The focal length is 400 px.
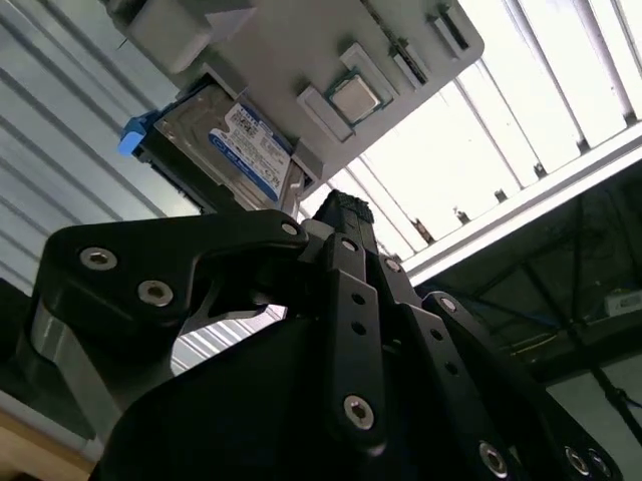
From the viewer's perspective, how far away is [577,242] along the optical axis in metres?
1.301

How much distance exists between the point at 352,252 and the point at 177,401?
7.0 cm

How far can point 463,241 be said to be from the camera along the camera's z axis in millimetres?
409

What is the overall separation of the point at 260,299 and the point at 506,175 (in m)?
0.332

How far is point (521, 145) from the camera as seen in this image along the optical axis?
355 mm

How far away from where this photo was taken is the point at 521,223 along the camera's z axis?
392 millimetres

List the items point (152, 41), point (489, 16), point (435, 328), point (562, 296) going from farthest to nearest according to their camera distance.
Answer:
point (562, 296) → point (489, 16) → point (152, 41) → point (435, 328)

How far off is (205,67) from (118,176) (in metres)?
0.164

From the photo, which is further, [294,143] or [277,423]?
[294,143]

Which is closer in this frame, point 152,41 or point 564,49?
point 152,41

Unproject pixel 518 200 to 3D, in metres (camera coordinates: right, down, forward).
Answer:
(0.191, -0.036, 0.381)

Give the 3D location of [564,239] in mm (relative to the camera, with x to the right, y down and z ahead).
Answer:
(820, 4, 1320)

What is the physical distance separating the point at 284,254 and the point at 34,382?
6.1cm

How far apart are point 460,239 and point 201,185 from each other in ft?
0.935

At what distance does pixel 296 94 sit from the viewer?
1.087 feet

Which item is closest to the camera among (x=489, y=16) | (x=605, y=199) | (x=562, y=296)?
(x=489, y=16)

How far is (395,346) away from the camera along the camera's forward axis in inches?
3.86

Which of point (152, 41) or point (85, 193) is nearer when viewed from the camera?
point (152, 41)

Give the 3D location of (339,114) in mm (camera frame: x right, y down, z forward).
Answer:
(17, -104, 335)

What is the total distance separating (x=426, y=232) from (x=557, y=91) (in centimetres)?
16.7

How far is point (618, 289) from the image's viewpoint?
56.04 inches

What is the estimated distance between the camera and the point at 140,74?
1.105ft

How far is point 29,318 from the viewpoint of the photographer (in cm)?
7.7
